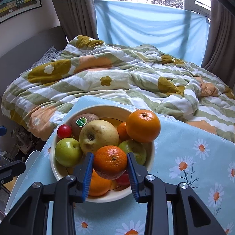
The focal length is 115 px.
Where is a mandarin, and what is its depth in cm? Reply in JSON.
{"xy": [110, 161], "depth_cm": 10.3}
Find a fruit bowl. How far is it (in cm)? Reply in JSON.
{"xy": [151, 149], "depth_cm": 18.7}
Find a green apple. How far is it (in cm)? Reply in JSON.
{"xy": [68, 152], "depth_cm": 18.1}
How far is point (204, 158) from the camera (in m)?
0.190
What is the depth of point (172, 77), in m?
0.643
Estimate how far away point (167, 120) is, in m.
0.258
